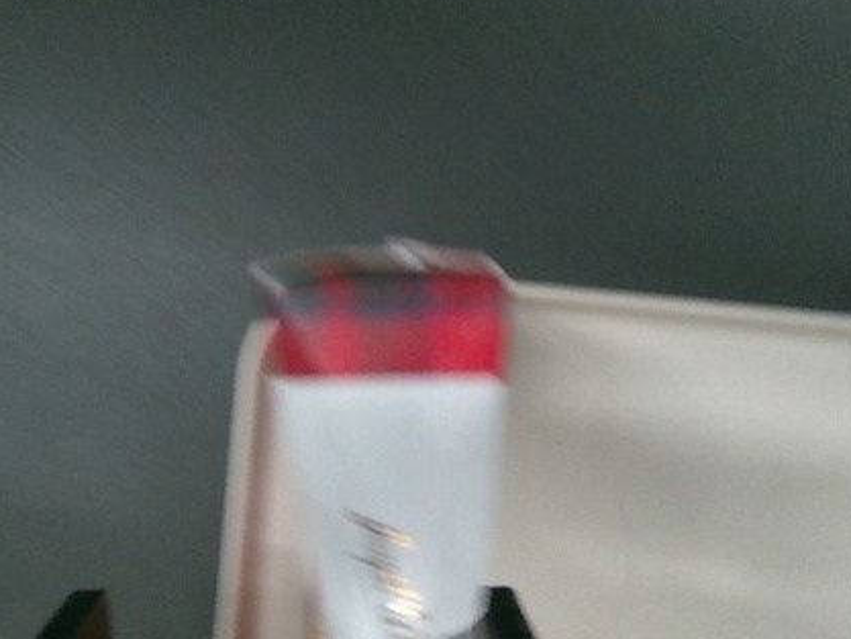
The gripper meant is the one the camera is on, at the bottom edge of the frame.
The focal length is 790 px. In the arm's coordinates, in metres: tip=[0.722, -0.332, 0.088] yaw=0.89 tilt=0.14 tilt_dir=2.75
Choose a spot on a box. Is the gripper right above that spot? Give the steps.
Box: pixel (390, 468)
Spot straight below the gripper: (315, 513)
Gap right in the picture: about 0.022 m
Gap up in the picture: about 0.032 m
Picture right, in the arm's axes = (cos(yaw), sin(yaw)) = (cos(0.89), sin(0.89)) = (0.629, 0.777)
Picture up, in the arm's axes = (-sin(yaw), cos(yaw)) = (-0.777, 0.629)
Move = gap right * picture right + gap up * picture up = 0.022 * (0.629, 0.777) + 0.032 * (-0.777, 0.629) = (-0.011, 0.037) m
Goal = tip + move = (0.722, -0.332) + (-0.011, 0.037) = (0.711, -0.295) m
Distance to move = sqrt((-0.011)^2 + 0.037^2) = 0.039 m
Lined up (within 0.02 m)? 0.039 >= 0.02, so no
